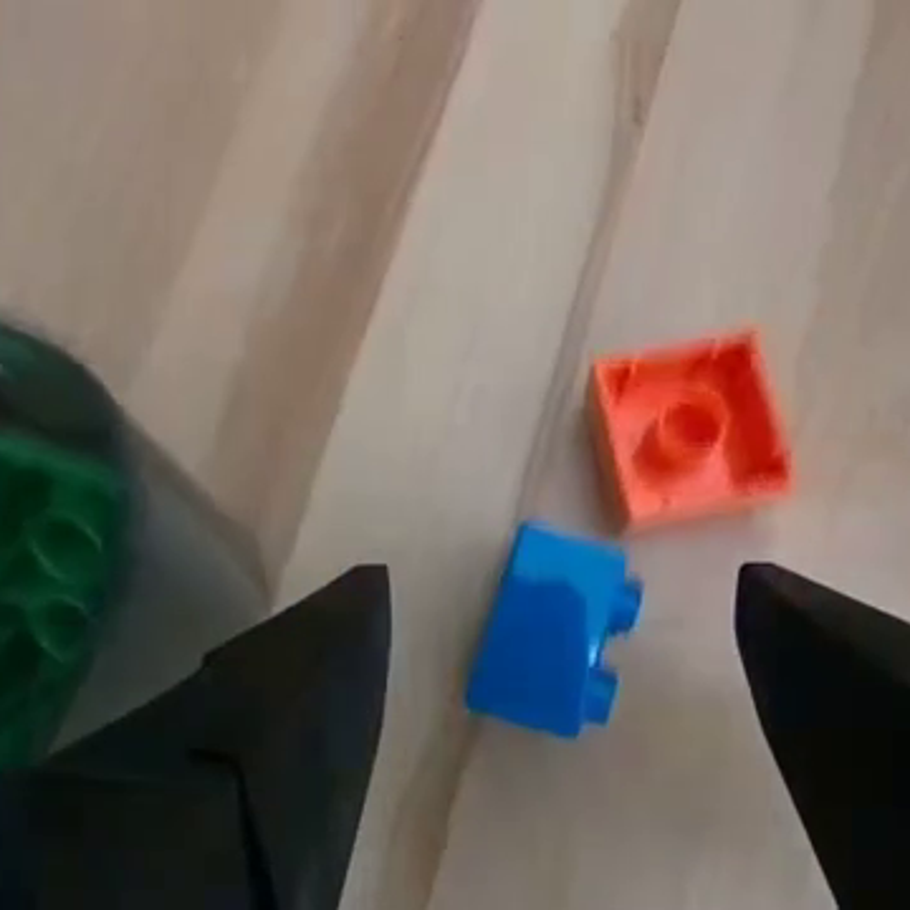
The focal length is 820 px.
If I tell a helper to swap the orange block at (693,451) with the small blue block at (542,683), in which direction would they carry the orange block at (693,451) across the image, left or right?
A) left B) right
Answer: A
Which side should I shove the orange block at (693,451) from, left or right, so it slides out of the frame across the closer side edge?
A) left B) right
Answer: A
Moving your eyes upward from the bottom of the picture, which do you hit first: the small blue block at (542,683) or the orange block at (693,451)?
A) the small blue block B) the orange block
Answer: A
